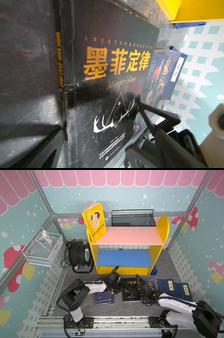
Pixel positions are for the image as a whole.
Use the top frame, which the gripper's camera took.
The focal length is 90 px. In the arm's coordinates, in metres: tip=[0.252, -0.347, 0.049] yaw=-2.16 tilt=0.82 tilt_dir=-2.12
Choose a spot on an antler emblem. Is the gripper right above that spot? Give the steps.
Antler emblem: at (113, 125)
Spot straight below the gripper: (93, 121)
Error right in the picture ≈ 0.035 m
Error up in the picture ≈ -0.033 m
Picture right, in the arm's axes = (cos(yaw), sin(yaw)) = (cos(-2.16), sin(-2.16)) = (-0.556, -0.831)
Picture up, in the arm's axes = (-sin(yaw), cos(yaw)) = (0.831, -0.556)
Move = error right * picture right + error up * picture up = 0.035 * (-0.556, -0.831) + (-0.033) * (0.831, -0.556) = (-0.047, -0.011) m
New position = tip + move = (0.252, -0.347) + (-0.047, -0.011) = (0.205, -0.358) m
Distance to move = sqrt((-0.047)^2 + (-0.011)^2) = 0.048 m
Lined up (within 0.02 m)? 0.048 >= 0.02, so no
